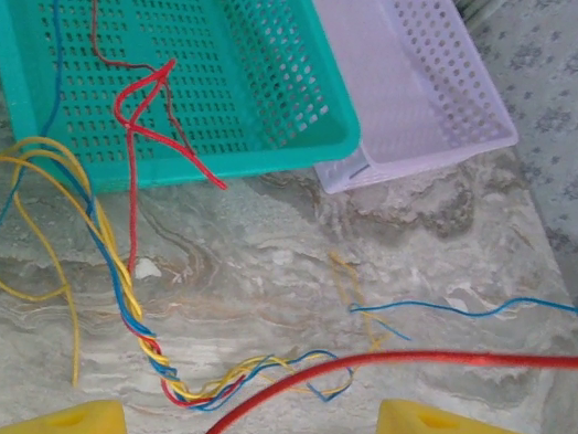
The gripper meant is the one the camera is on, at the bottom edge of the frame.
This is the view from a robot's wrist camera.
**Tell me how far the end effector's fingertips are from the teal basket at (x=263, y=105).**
My estimate: 0.389 metres.

